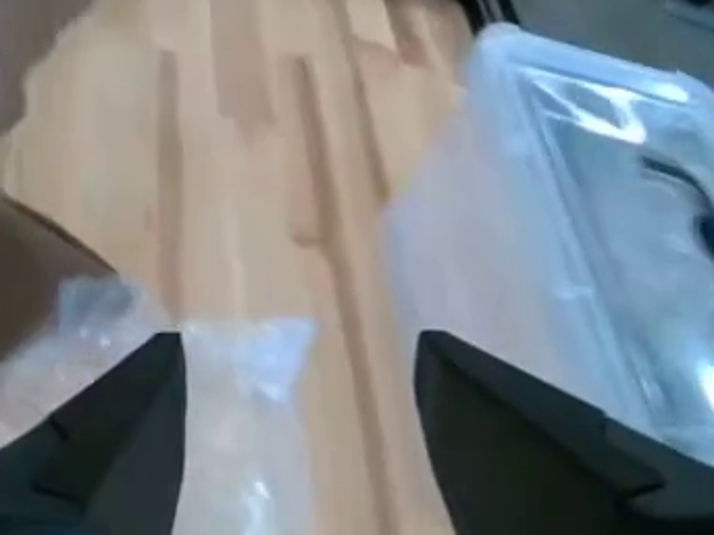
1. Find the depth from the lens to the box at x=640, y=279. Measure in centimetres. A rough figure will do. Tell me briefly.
34 centimetres.
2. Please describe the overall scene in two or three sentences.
A light wooden surface with visible grain fills much of the view, with two dark gripper fingers reaching in from the lower corners. Crinkled clear plastic lies on the left beside a brown object, and a translucent plastic container stands on the right. The image is somewhat blurred.
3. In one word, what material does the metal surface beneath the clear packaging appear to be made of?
Wood
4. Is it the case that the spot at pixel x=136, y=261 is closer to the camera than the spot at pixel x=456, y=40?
Yes.
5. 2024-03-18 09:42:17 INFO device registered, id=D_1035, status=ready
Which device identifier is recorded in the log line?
The recorded device identifier is D_1035.
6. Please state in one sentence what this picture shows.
The picture shows a blurry view between two dark gripper fingers of a wooden surface holding clear plastic packaging and a translucent plastic container.
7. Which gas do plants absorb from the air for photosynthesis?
Carbon dioxide
